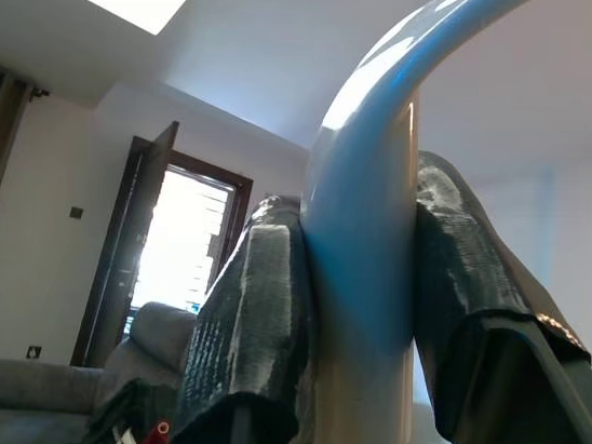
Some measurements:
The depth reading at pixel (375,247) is 7.2cm.
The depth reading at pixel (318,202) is 7.2cm.
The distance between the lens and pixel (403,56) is 6.5cm.
